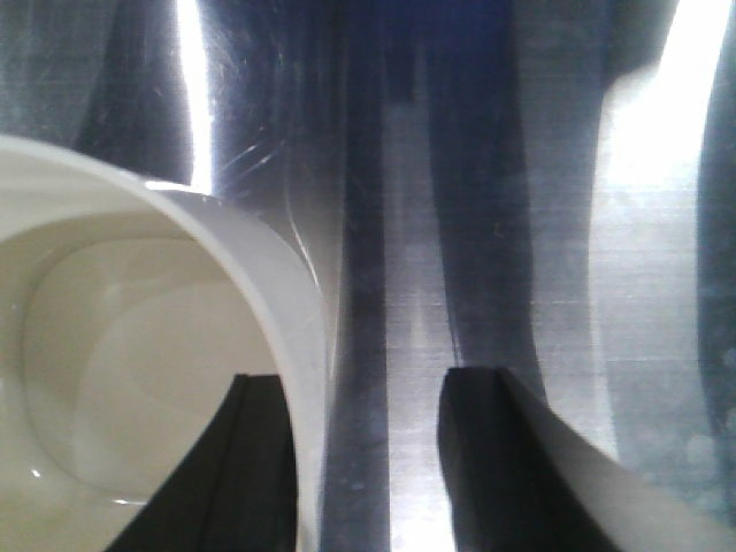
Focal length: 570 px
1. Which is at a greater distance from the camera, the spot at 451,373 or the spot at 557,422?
spot at 451,373
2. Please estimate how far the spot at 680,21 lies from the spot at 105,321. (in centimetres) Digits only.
20.9
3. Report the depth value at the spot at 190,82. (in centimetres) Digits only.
18.7
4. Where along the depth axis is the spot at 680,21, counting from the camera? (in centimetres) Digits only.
18.2
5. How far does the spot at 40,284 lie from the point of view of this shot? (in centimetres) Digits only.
18.8
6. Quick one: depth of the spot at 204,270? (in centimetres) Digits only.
18.3
